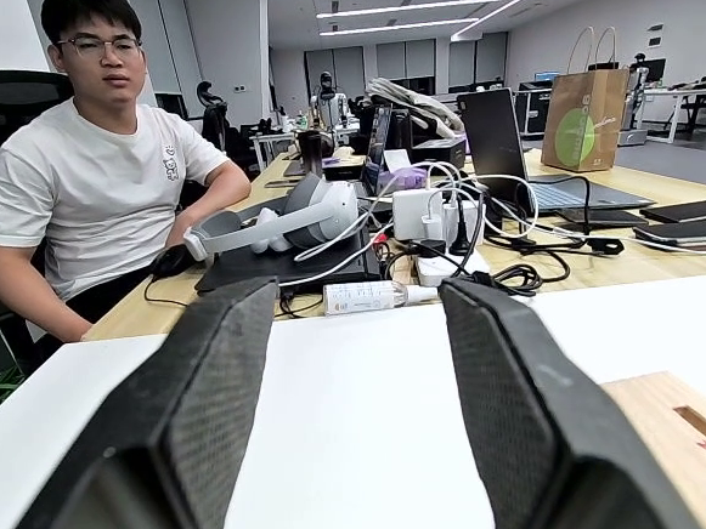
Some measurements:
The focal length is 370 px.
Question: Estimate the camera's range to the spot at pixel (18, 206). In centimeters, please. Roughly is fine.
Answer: 83 centimeters

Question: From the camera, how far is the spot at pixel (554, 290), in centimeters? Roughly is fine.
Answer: 47 centimeters

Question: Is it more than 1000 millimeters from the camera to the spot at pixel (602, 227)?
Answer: no

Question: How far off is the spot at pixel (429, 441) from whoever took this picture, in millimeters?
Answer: 268 millimeters

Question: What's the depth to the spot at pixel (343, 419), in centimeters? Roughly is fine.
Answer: 30 centimeters

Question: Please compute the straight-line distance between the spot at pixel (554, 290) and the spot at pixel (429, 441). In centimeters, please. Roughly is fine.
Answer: 31 centimeters

